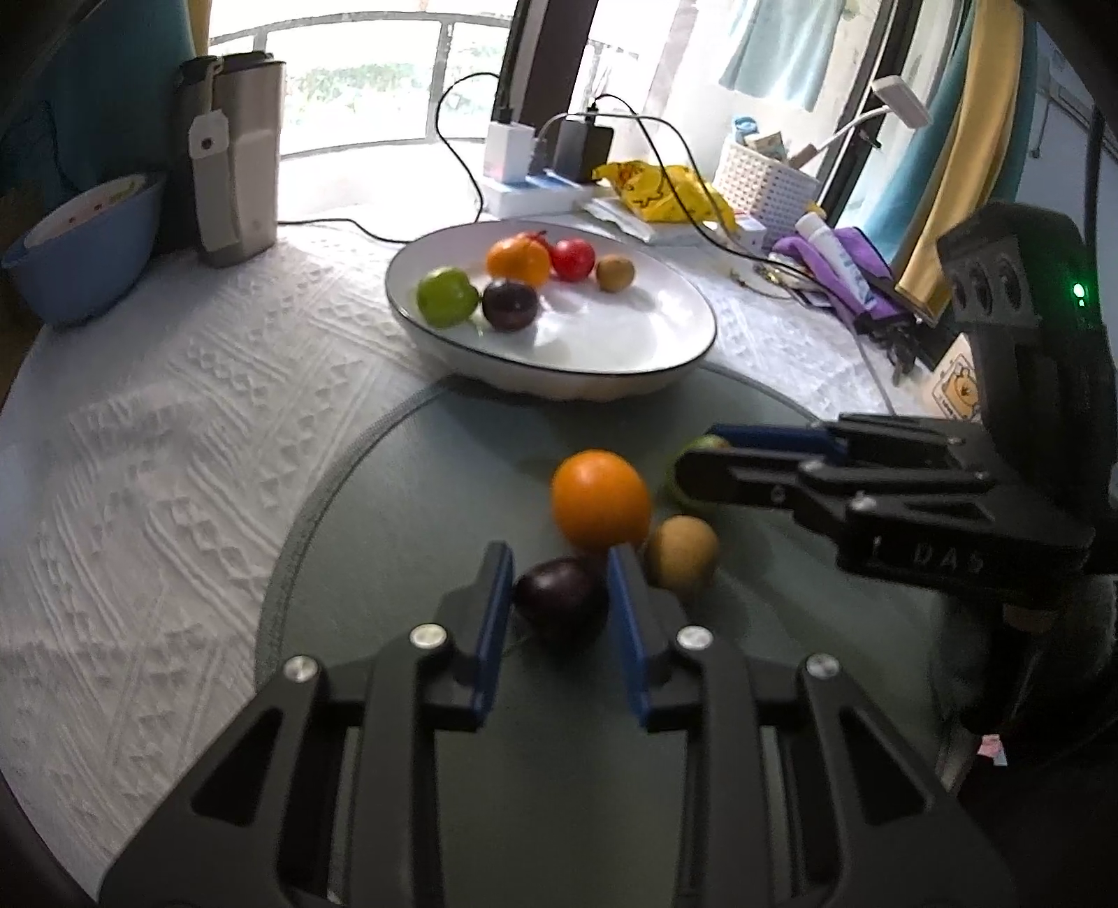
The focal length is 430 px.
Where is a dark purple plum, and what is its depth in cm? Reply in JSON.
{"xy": [510, 304], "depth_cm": 19.3}
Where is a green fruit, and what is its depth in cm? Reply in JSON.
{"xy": [448, 297], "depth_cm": 18.8}
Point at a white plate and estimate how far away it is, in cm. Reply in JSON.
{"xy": [595, 345], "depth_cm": 21.6}
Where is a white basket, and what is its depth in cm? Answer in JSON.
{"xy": [762, 187], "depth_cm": 37.5}
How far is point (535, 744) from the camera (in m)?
0.100
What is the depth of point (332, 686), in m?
0.065
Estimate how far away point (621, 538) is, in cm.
12.8
